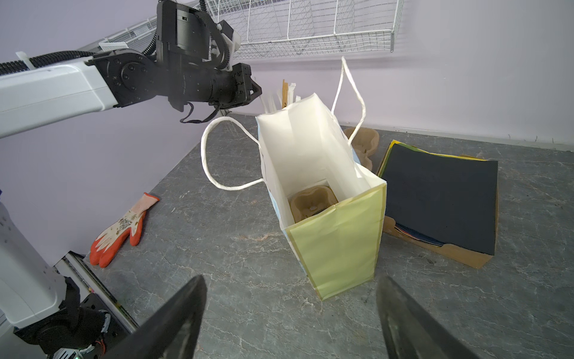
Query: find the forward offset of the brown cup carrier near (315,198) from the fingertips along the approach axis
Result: It's 35 cm.
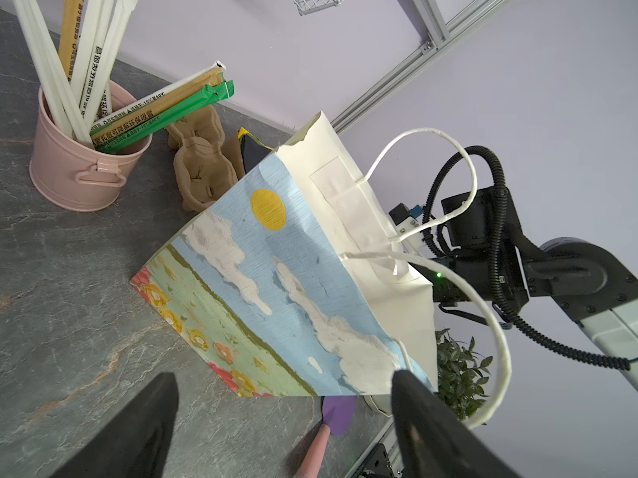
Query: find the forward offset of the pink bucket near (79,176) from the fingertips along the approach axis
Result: It's 20 cm.
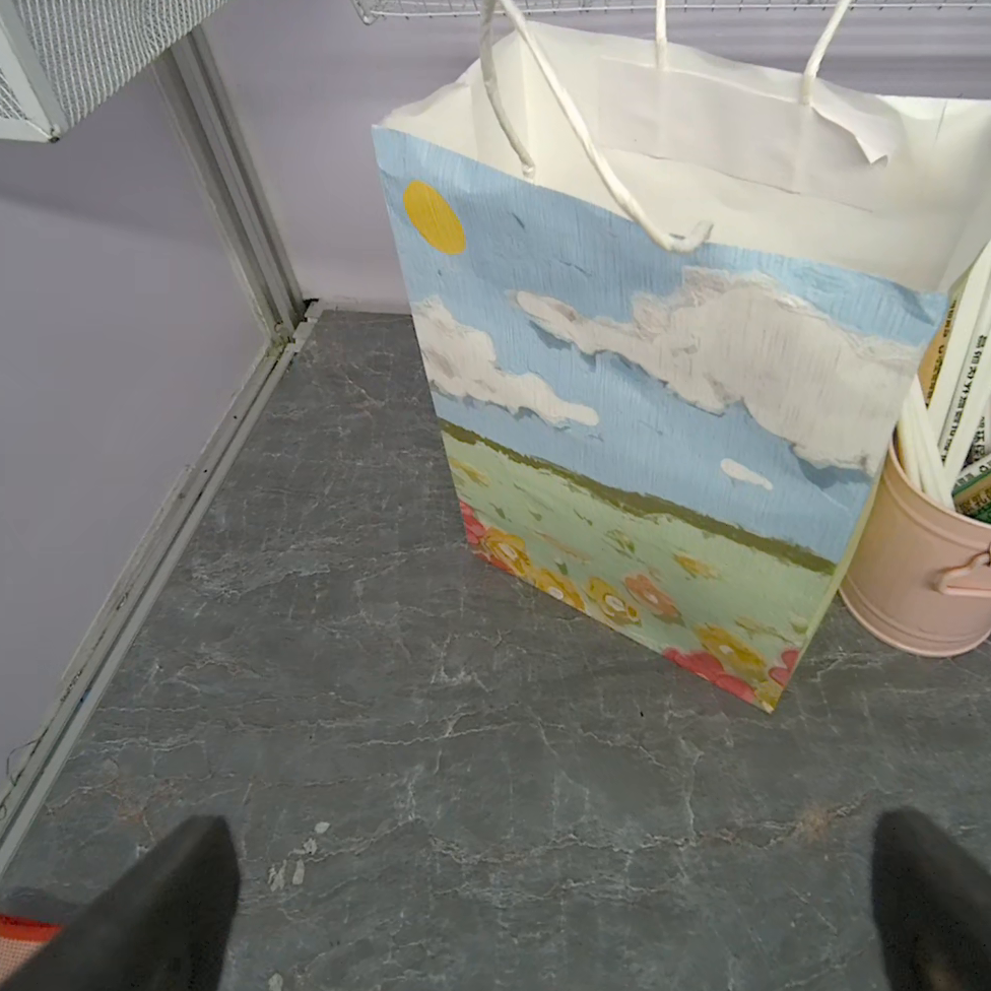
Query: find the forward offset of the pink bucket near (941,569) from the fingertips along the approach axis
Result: It's 22 cm.
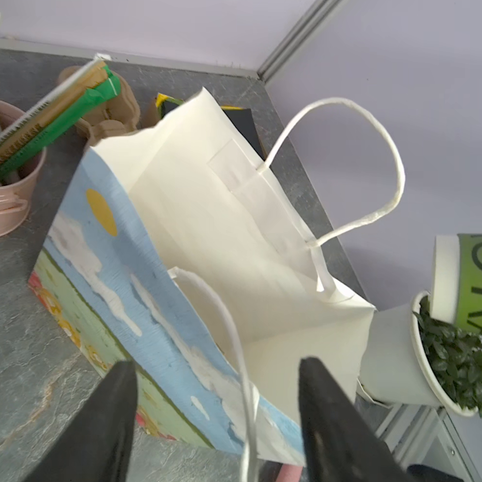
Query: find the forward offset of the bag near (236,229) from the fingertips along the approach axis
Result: It's 17 cm.
